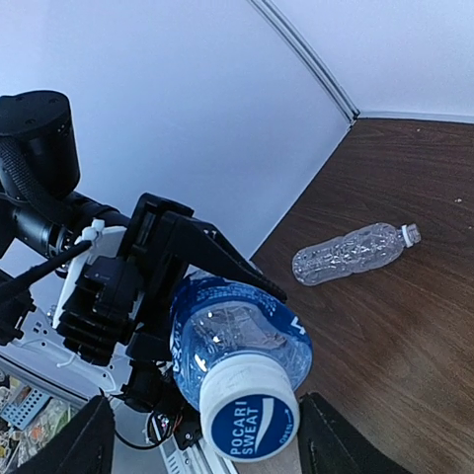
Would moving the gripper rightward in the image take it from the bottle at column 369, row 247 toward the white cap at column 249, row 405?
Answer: no
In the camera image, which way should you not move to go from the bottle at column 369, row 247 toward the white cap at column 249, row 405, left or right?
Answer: right
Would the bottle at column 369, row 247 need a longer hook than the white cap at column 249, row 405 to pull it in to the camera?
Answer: yes
